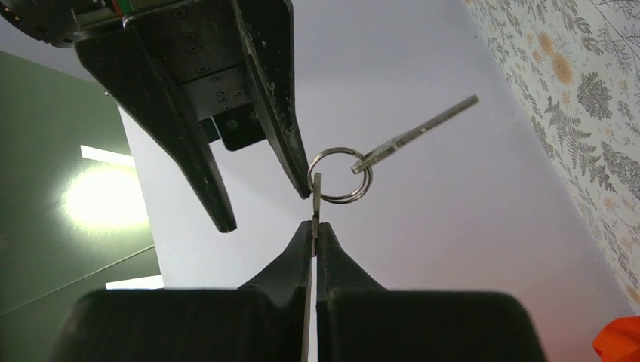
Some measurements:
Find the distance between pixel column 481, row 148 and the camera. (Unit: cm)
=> 61.8 cm
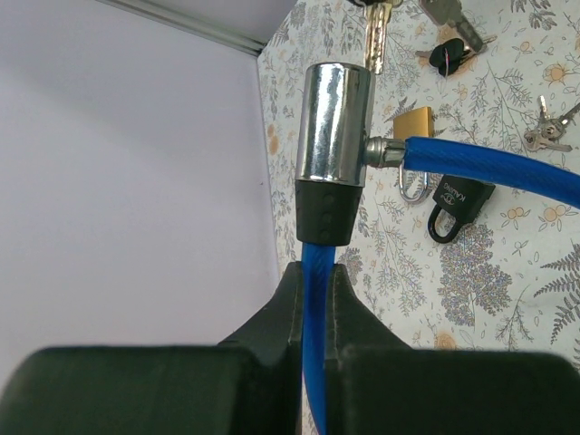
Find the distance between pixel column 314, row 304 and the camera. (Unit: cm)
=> 10.1 cm
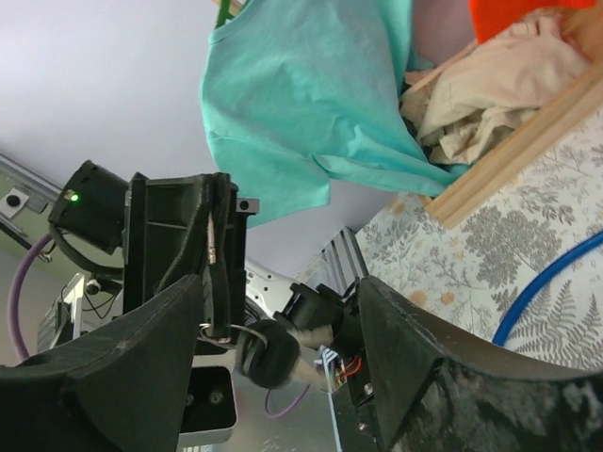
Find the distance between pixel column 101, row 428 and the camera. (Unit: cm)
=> 6.2 cm
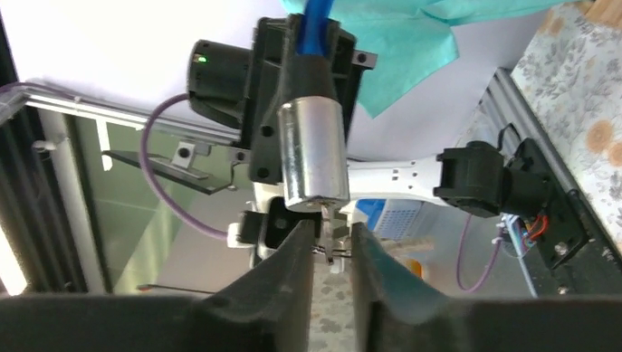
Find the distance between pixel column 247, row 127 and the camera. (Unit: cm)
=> 26.8 cm
